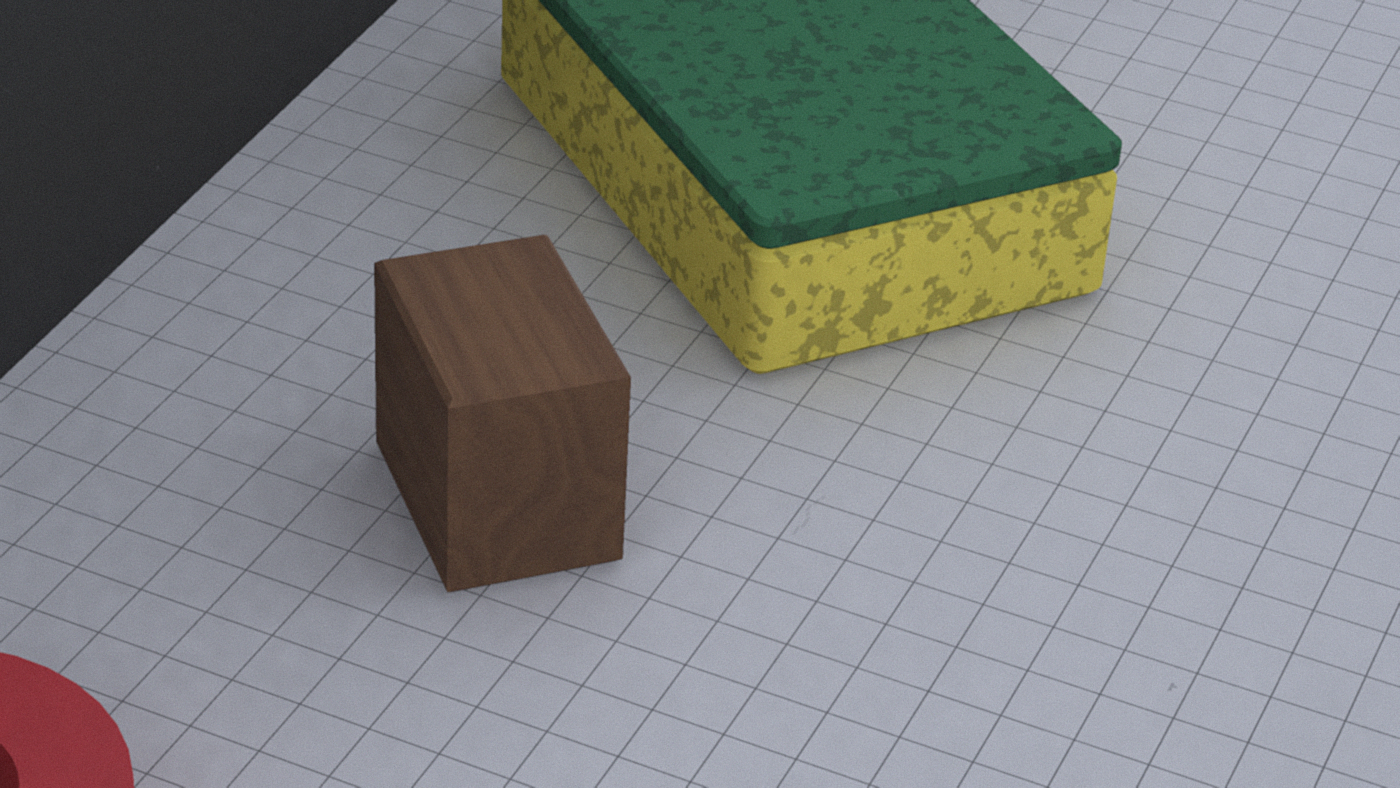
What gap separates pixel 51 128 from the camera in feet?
1.797

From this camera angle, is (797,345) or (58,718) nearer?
(58,718)

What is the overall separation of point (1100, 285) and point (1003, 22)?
99mm

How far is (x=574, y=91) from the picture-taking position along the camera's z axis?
23.88 inches

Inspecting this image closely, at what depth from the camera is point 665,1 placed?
605 mm

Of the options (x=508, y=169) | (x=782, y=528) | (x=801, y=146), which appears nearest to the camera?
(x=782, y=528)

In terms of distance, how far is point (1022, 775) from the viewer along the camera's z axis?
0.486 m

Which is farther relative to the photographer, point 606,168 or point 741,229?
point 606,168

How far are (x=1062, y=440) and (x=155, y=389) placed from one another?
0.153 meters

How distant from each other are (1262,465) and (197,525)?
176 mm

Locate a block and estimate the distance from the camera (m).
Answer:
[500, 411], 0.496 m

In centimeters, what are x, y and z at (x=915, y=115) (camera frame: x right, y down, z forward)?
(3.8, -4.9, 57.6)

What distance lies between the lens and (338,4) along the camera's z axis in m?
0.640

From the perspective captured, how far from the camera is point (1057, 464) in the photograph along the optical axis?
0.549 m

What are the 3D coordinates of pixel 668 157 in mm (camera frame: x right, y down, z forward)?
(-5, -41, 575)

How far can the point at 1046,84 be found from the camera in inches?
23.10

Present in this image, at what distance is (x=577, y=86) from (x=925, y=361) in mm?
86

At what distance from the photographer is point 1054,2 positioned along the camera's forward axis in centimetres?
67.9
